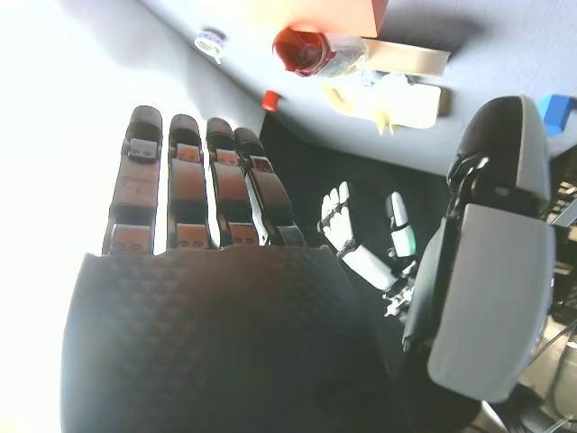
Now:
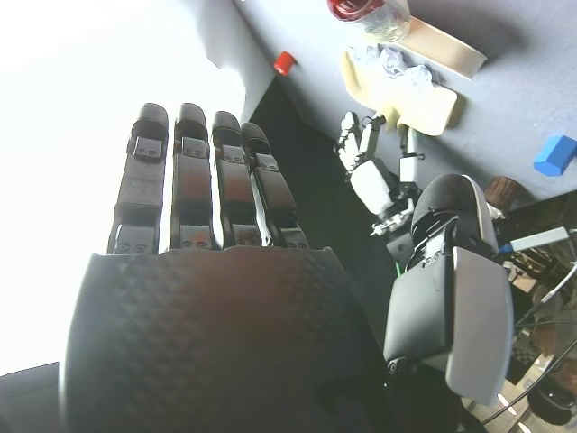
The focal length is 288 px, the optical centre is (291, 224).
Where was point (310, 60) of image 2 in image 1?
[293, 92]
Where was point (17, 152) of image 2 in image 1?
[65, 249]
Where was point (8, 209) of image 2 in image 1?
[69, 300]
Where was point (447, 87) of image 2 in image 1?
[424, 82]
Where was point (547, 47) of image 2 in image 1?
[504, 26]
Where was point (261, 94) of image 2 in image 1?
[258, 132]
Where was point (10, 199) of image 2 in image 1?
[68, 291]
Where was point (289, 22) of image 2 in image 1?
[265, 66]
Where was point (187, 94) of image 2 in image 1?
hidden
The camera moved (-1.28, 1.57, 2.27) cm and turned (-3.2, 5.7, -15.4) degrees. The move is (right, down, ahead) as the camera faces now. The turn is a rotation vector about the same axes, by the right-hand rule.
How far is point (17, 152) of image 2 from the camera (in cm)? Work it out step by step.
Same point in image 1: (65, 249)
Lens distortion: too large to triangulate
Depth ~ 40.4 cm
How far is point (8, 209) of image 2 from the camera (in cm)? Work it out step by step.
Same point in image 1: (69, 300)
Lens distortion: too large to triangulate
Depth ~ 42.6 cm
